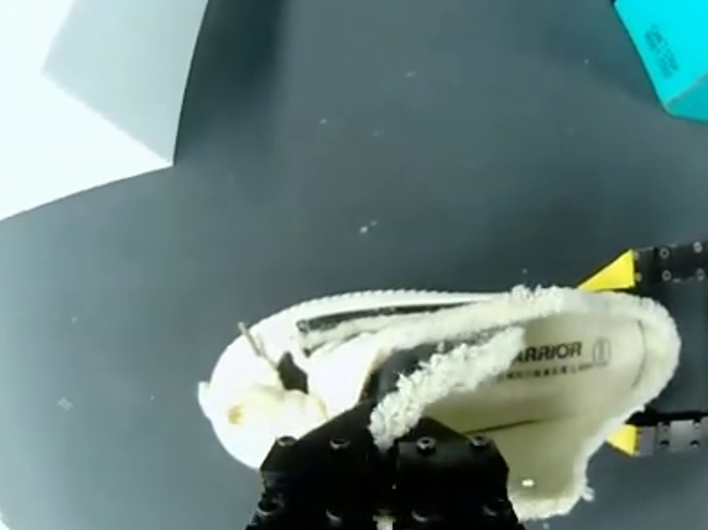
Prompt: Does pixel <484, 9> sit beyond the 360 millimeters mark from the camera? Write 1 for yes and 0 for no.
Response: 0

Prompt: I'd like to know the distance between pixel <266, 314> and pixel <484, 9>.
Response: 289 millimeters

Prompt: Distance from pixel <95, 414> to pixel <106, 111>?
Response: 229 millimeters

